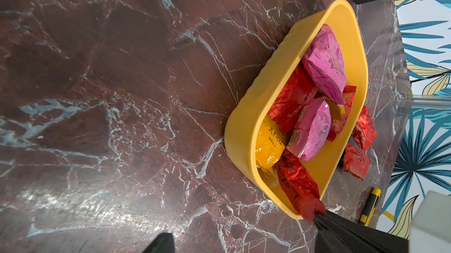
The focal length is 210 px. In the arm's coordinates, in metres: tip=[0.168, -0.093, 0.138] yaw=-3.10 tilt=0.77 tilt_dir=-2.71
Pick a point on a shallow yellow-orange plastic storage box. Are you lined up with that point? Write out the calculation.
Shallow yellow-orange plastic storage box: at (243, 123)
Going straight down, the gripper lands at: (150, 161)
Offset right in the image ~ 0.075 m
Offset up in the image ~ 0.030 m
Image right, in the arm's axes = (cos(yaw), sin(yaw)) = (cos(-3.10), sin(-3.10)) = (-0.999, -0.042)
Image up, in the arm's axes = (-sin(yaw), cos(yaw)) = (0.042, -0.999)
Move = offset right * image right + offset up * image up = 0.075 * (-0.999, -0.042) + 0.030 * (0.042, -0.999) = (-0.074, -0.033) m
Goal = tip + move = (0.168, -0.093) + (-0.074, -0.033) = (0.094, -0.126) m
Distance to move = sqrt((-0.074)**2 + (-0.033)**2) = 0.081 m
Lined up (within 0.02 m)? 0.081 >= 0.02, so no
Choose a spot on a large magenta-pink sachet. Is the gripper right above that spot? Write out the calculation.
Large magenta-pink sachet: at (322, 61)
Going straight down, the gripper lands at: (150, 161)
Offset right in the image ~ 0.135 m
Offset up in the image ~ 0.084 m
Image right, in the arm's axes = (cos(yaw), sin(yaw)) = (cos(-3.10), sin(-3.10)) = (-0.999, -0.042)
Image up, in the arm's axes = (-sin(yaw), cos(yaw)) = (0.042, -0.999)
Move = offset right * image right + offset up * image up = 0.135 * (-0.999, -0.042) + 0.084 * (0.042, -0.999) = (-0.131, -0.090) m
Goal = tip + move = (0.168, -0.093) + (-0.131, -0.090) = (0.037, -0.183) m
Distance to move = sqrt((-0.131)**2 + (-0.090)**2) = 0.159 m
Lined up (within 0.02 m)? 0.159 >= 0.02, so no
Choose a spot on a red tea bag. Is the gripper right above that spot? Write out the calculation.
Red tea bag: at (298, 184)
Going straight down, the gripper lands at: (150, 161)
Offset right in the image ~ 0.127 m
Offset up in the image ~ -0.036 m
Image right, in the arm's axes = (cos(yaw), sin(yaw)) = (cos(-3.10), sin(-3.10)) = (-0.999, -0.042)
Image up, in the arm's axes = (-sin(yaw), cos(yaw)) = (0.042, -0.999)
Move = offset right * image right + offset up * image up = 0.127 * (-0.999, -0.042) + (-0.036) * (0.042, -0.999) = (-0.128, 0.031) m
Goal = tip + move = (0.168, -0.093) + (-0.128, 0.031) = (0.040, -0.062) m
Distance to move = sqrt((-0.128)**2 + 0.031**2) = 0.132 m
Lined up (within 0.02 m)? 0.132 >= 0.02, so no
